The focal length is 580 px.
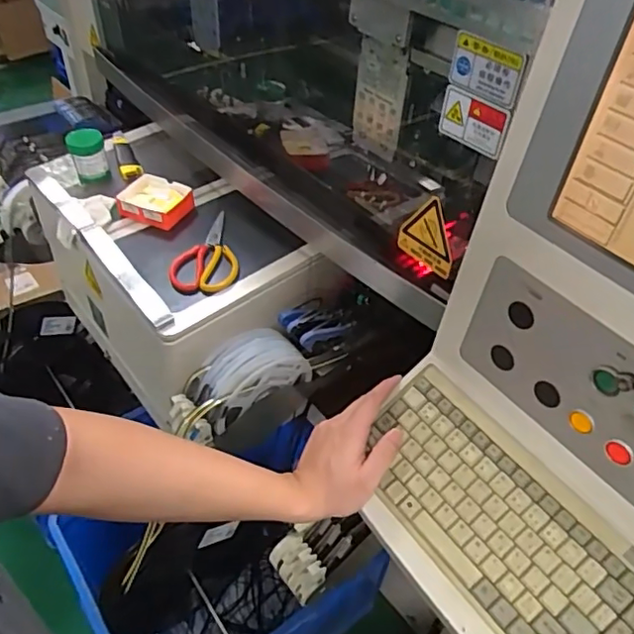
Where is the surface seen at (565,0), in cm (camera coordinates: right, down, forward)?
(16.0, -20.4, 37.2)

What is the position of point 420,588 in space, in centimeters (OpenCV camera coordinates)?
(9.2, 24.2, 51.4)

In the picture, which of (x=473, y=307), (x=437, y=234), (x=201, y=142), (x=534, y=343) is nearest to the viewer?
(x=534, y=343)

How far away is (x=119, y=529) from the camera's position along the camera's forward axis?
3.926 feet

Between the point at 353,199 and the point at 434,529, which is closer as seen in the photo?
the point at 434,529

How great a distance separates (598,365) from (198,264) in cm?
64.5

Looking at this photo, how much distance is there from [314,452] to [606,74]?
406 millimetres

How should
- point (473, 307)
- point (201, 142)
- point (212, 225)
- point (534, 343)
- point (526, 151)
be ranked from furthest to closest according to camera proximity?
point (201, 142)
point (212, 225)
point (473, 307)
point (534, 343)
point (526, 151)

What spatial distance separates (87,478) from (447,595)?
31.6 centimetres

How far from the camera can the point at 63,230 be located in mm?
1007

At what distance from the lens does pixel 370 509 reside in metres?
0.552

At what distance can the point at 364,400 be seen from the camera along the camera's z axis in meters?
0.584

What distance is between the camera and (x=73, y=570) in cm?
114.2

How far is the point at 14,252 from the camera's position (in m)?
1.305

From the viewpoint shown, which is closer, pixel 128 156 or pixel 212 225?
pixel 212 225

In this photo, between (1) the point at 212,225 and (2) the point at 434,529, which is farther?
(1) the point at 212,225

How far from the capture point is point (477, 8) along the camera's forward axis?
1.852 feet

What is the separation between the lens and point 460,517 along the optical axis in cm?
52.2

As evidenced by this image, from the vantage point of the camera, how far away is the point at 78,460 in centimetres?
43.0

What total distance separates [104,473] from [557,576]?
0.374 m

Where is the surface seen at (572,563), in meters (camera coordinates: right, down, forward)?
(0.210, 0.203, 0.476)

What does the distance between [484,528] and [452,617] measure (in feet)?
0.258

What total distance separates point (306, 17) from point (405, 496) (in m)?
1.004
